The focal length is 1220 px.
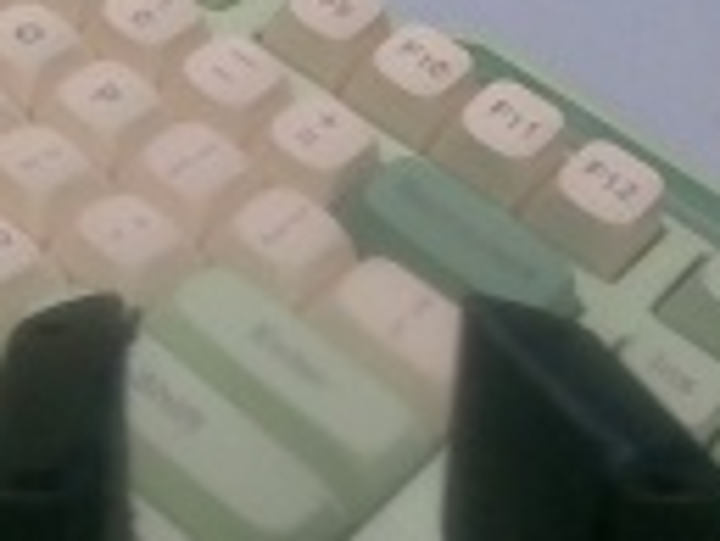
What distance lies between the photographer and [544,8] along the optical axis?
319 millimetres

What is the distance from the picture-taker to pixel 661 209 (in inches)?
7.97

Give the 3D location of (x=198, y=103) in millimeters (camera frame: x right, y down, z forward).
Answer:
(-27, -27, 197)

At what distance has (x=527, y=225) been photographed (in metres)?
0.201

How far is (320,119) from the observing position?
0.647ft

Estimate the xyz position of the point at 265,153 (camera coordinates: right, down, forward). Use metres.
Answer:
(-0.015, -0.018, 0.193)

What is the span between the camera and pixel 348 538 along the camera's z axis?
15.3 centimetres

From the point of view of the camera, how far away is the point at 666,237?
209mm

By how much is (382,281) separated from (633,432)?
9.5 cm

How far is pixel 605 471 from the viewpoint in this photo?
0.265 feet

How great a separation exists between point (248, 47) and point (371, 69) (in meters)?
0.021

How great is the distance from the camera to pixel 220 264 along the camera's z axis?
0.589ft

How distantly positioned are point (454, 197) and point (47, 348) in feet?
0.352

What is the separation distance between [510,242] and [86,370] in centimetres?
10.7

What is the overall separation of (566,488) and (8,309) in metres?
0.096

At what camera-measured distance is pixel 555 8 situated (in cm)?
32.0

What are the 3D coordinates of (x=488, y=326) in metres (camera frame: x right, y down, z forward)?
(0.010, 0.005, 0.100)
